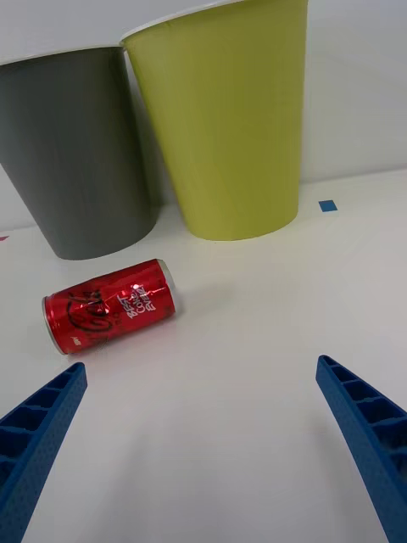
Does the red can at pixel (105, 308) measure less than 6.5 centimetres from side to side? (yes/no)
yes
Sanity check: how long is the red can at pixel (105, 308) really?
Maybe 10.4 centimetres.
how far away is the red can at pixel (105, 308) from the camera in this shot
It's 26.1 centimetres away.
